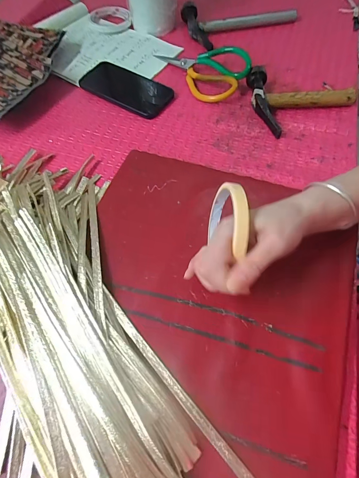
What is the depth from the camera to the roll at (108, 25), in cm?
59.3
